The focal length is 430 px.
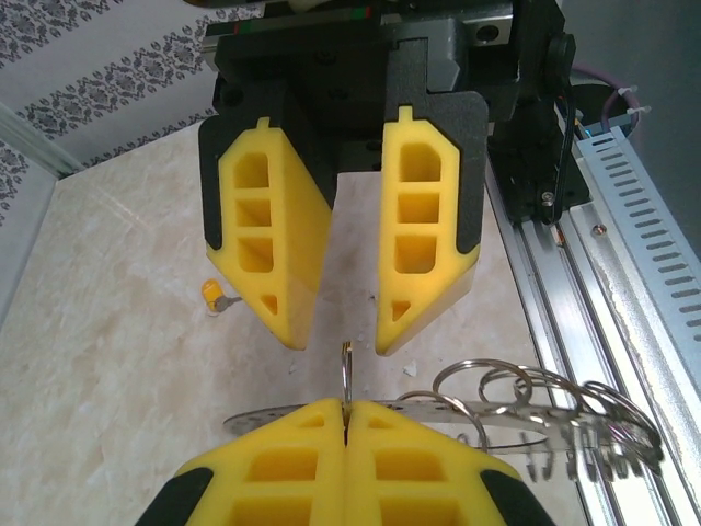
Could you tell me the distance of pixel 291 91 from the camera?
132 mm

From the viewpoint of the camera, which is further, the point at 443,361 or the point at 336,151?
the point at 443,361

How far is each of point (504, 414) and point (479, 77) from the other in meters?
0.267

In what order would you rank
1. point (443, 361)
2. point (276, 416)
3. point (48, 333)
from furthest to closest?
point (48, 333) > point (276, 416) > point (443, 361)

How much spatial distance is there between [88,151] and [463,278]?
3.003ft

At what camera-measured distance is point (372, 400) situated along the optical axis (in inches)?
14.53

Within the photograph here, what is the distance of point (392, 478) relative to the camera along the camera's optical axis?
0.243 feet

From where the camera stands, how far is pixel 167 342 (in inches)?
19.37

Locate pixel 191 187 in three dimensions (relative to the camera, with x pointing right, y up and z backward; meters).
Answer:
(-0.218, 0.113, -0.618)

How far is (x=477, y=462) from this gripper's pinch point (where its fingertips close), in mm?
34

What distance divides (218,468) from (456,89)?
10.0 cm

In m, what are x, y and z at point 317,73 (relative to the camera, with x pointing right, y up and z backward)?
(-0.008, 0.056, -0.125)

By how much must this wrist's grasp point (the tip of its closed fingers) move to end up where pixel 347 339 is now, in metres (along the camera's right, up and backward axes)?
(0.003, -0.034, -0.313)

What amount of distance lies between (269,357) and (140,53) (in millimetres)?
544

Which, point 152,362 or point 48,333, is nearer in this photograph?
point 152,362

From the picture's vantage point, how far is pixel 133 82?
711 millimetres

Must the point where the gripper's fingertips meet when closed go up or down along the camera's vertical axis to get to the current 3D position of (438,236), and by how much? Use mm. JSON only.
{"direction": "up", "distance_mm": 42}

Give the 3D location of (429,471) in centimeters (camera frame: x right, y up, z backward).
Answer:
(1.5, -3.5, -7.2)

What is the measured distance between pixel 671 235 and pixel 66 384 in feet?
2.138

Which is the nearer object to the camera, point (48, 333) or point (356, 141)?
point (356, 141)

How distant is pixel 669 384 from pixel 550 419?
0.271 feet

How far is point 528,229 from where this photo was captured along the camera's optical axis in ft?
1.278

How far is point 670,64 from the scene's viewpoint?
412 millimetres

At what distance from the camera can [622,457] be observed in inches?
11.20

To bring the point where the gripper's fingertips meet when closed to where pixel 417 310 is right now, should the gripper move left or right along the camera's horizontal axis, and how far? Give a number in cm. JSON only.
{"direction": "right", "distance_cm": 1.9}

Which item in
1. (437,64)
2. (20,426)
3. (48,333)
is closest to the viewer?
(437,64)

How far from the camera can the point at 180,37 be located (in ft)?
2.137
